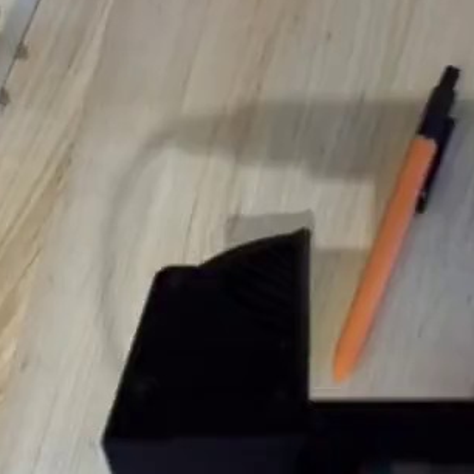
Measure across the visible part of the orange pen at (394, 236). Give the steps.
Real size ~ 14.6 cm
Endpoints: (341, 379), (456, 70)
Size in pixels = sqrt((456 - 341)**2 + (379 - 70)**2) = 330 px
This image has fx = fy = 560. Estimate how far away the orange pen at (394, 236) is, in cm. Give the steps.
Distance from the camera = focal length * real size / size in pixels = 560 * 14.6 / 330 = 24.8 cm
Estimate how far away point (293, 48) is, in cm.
25.8
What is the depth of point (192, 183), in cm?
26.3
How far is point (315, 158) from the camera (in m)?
0.257
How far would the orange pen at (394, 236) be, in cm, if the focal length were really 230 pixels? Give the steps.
Distance from the camera = focal length * real size / size in pixels = 230 * 14.6 / 330 = 10.2 cm
